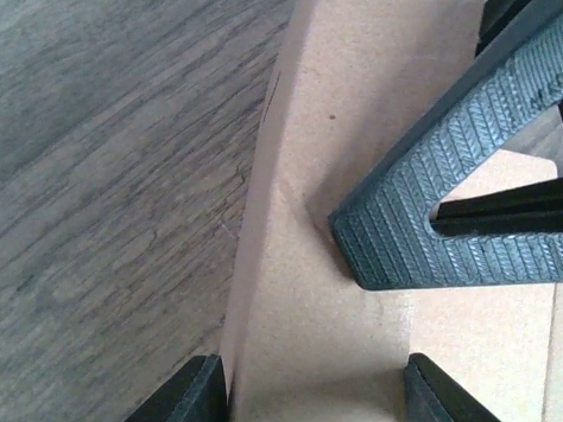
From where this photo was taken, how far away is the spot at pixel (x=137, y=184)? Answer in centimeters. The depth is 20 centimeters.
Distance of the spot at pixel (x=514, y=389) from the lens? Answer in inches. I'd estimate 8 inches.
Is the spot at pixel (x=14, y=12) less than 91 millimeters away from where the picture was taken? nope
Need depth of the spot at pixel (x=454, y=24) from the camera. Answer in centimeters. Roughly 8 centimeters.
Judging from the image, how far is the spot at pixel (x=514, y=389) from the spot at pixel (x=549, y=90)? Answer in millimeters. About 198 millimeters, straight-line.
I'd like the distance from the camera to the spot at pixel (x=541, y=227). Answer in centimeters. I'd estimate 7 centimeters.
